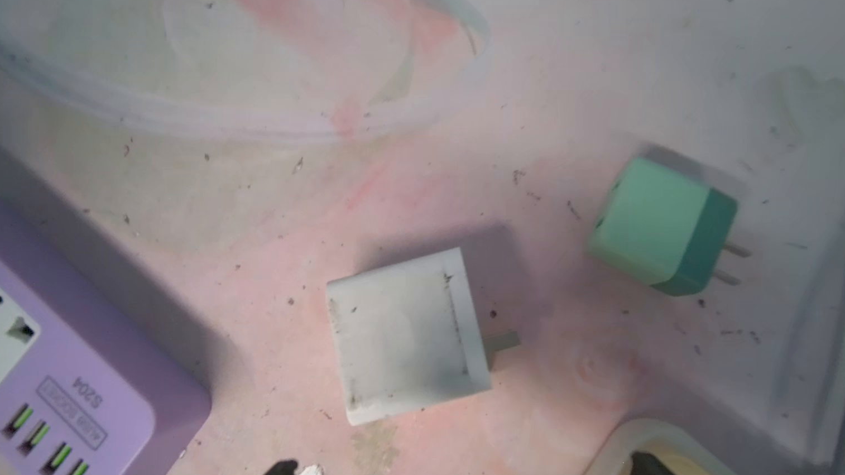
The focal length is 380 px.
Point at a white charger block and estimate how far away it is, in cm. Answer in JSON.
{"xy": [403, 312], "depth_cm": 15.1}
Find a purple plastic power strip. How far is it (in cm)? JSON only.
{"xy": [120, 405], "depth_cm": 14.8}
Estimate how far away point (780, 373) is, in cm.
17.0
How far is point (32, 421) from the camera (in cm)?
14.8
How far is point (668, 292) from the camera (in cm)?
16.8
